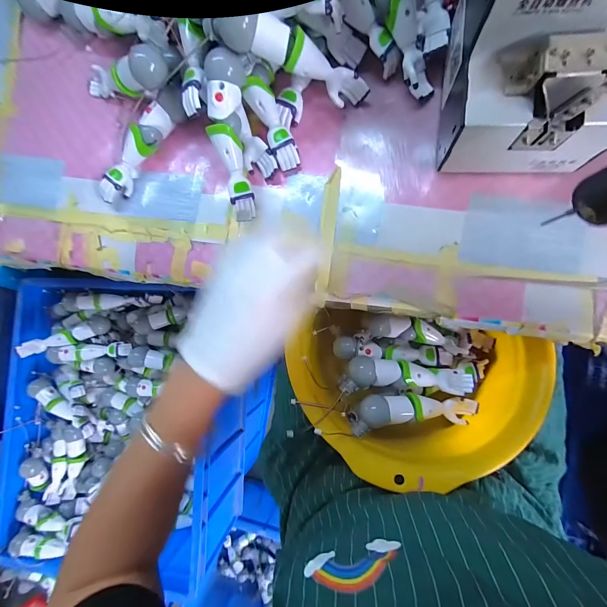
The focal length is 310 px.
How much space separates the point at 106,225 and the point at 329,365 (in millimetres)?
343

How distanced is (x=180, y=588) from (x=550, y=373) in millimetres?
731

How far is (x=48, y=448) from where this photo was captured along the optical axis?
62.2 cm

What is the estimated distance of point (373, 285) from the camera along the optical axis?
1.064ft

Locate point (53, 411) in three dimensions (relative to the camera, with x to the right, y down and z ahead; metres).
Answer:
(-0.476, 0.207, 0.586)

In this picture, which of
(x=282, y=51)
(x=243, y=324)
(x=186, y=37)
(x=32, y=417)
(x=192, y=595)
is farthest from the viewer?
(x=32, y=417)

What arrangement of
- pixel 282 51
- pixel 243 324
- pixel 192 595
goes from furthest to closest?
pixel 192 595
pixel 282 51
pixel 243 324

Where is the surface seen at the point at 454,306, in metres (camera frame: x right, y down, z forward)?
(0.152, 0.003, 0.309)

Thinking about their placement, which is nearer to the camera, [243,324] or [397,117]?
[243,324]

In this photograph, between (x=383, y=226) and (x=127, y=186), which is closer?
(x=383, y=226)

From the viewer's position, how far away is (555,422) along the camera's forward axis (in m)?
0.402

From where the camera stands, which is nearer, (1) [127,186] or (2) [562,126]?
(2) [562,126]

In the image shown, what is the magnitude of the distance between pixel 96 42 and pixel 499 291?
0.560 m

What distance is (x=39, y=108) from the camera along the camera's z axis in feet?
1.322

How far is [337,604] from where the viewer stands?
189mm

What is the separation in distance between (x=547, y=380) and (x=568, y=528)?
528 millimetres

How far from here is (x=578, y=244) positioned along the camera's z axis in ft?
0.961

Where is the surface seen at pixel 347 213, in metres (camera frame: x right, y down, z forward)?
(0.047, -0.097, 0.333)

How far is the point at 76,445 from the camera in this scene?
0.610 meters

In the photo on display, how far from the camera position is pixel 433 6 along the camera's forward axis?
0.298m

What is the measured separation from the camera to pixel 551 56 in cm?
21.1

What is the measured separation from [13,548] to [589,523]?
1015 mm

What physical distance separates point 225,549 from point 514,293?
1.260 m
